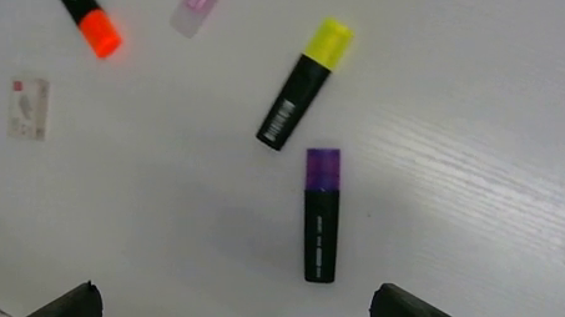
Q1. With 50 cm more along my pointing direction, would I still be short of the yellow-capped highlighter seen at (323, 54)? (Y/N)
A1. N.

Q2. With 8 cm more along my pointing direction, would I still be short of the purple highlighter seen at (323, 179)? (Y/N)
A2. Y.

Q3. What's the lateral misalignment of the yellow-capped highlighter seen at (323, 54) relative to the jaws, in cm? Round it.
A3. 6 cm right.

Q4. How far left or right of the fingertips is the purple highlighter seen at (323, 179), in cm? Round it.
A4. That's 6 cm right.

